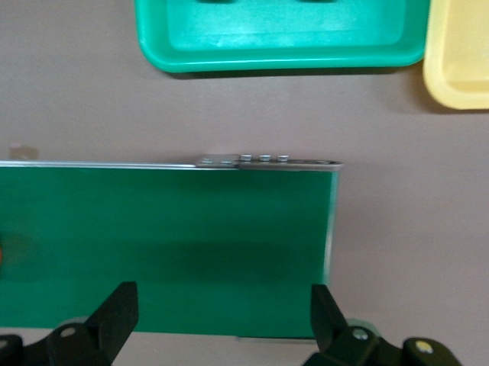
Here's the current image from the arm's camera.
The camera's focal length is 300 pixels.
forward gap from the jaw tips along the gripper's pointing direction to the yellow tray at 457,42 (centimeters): 11.7
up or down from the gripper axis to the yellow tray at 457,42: up
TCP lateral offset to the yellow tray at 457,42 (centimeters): right: 20.0
